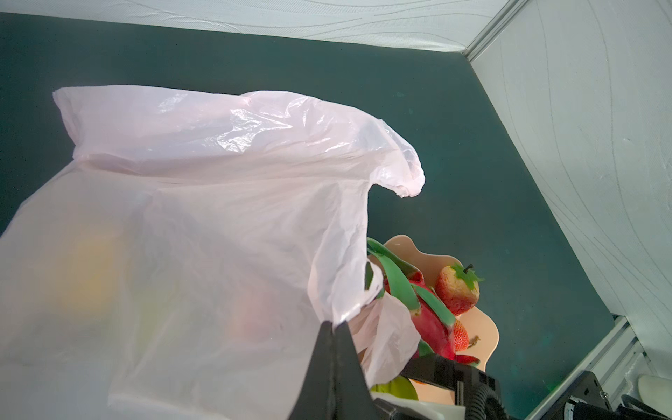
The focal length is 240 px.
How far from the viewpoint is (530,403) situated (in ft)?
1.247

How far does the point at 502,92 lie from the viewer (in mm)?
647

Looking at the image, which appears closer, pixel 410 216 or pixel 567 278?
pixel 410 216

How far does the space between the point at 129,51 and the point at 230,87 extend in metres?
0.141

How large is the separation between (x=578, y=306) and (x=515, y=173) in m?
0.291

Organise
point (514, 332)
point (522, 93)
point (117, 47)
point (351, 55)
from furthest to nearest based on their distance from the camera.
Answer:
point (522, 93)
point (351, 55)
point (514, 332)
point (117, 47)

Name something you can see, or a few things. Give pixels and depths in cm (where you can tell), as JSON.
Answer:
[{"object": "plastic bag", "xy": [182, 218]}, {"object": "dragon fruit", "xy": [432, 324], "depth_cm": 25.5}]

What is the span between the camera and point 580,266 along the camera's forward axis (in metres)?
0.541

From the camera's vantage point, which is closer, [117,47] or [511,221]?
[117,47]

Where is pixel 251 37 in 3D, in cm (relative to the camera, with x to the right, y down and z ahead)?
(-14.8, -28.1, 42.5)

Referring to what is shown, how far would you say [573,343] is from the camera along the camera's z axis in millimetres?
454

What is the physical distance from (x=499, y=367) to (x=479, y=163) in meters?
0.373

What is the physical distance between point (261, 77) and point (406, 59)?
359 mm

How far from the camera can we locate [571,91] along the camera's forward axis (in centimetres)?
52.9

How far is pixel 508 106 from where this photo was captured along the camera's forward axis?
63.8 centimetres

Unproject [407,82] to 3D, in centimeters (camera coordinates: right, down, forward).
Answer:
(17.0, -25.9, 53.8)

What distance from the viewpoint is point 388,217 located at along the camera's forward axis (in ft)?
1.311

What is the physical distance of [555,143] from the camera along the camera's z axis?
1.859 ft
